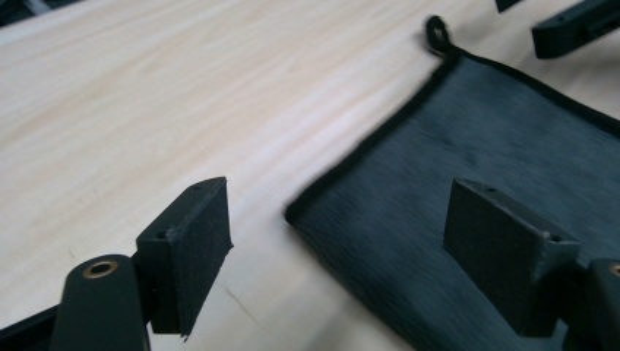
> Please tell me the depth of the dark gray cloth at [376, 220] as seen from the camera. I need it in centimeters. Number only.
15
